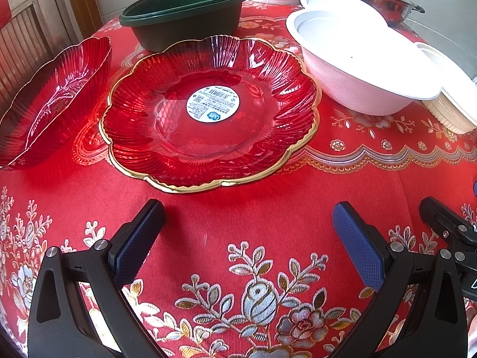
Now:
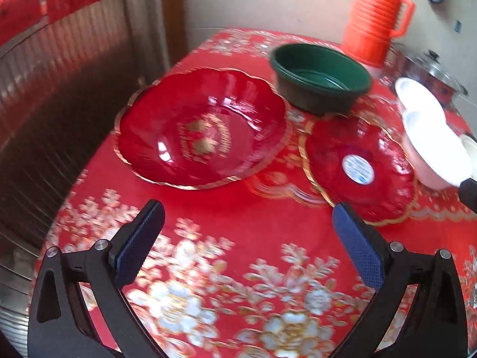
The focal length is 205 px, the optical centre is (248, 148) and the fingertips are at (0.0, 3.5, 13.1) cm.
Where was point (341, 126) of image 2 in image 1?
[189, 53]
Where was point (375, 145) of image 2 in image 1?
[244, 63]
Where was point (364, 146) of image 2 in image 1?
[225, 69]
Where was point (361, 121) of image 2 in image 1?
[222, 38]
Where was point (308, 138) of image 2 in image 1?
[125, 79]
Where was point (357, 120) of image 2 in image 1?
[214, 40]
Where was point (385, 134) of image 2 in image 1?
[261, 45]
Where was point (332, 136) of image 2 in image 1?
[172, 69]
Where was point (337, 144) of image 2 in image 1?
[182, 77]
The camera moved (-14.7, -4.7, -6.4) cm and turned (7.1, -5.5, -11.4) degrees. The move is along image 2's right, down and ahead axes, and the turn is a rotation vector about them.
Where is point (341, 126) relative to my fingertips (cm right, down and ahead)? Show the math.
Match in image 1: (189, 53)
Lens distortion: too large to triangulate
Estimated depth ~ 25.6 cm
Right of the camera ~ 12.6 cm
Down from the camera ~ -3.0 cm
From the fingertips = (right, down, depth) - fingertips = (12.6, -3.0, 25.6) - (0.0, 3.5, 13.1) = (12.6, -6.5, 12.5) cm
Would closing now pinch that exact spot? no
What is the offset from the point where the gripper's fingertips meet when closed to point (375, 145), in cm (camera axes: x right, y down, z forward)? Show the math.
Match in image 1: (244, 63)
Lens distortion: too large to triangulate
Estimated depth ~ 24.1 cm
Right of the camera ~ 17.4 cm
Down from the camera ~ -0.4 cm
From the fingertips = (right, down, depth) - fingertips = (17.4, -0.4, 24.1) - (0.0, 3.5, 13.1) = (17.4, -3.9, 11.0) cm
Would closing now pinch that exact spot? no
